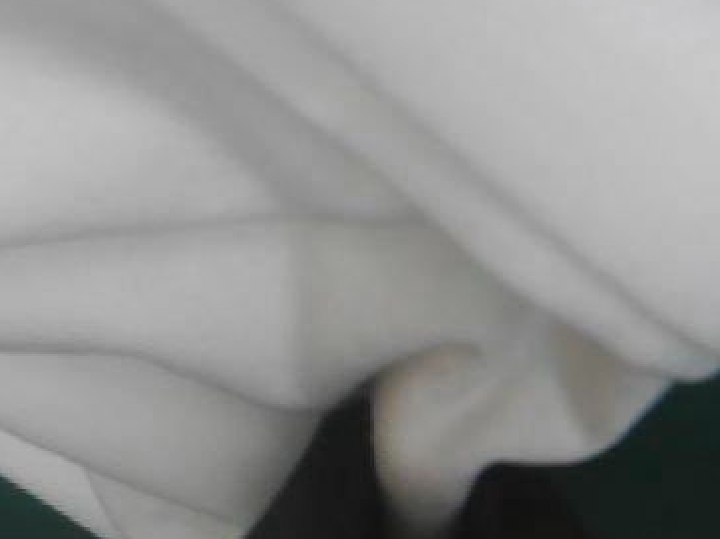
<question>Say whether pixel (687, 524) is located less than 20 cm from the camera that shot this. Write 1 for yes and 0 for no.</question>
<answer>1</answer>
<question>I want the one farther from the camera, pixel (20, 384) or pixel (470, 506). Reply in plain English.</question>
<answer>That would be pixel (20, 384).</answer>
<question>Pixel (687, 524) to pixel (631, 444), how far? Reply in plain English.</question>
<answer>Approximately 1.0 cm.</answer>
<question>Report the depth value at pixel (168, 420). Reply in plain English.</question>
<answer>I'd estimate 12.2 cm.</answer>
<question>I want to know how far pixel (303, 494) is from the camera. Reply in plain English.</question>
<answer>Looks like 9.6 cm.</answer>
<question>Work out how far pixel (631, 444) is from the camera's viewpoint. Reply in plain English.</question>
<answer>Approximately 11.4 cm.</answer>
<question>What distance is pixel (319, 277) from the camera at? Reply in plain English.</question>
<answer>Its depth is about 10.2 cm.</answer>
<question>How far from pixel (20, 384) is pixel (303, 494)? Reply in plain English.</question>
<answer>Close to 4.6 cm.</answer>
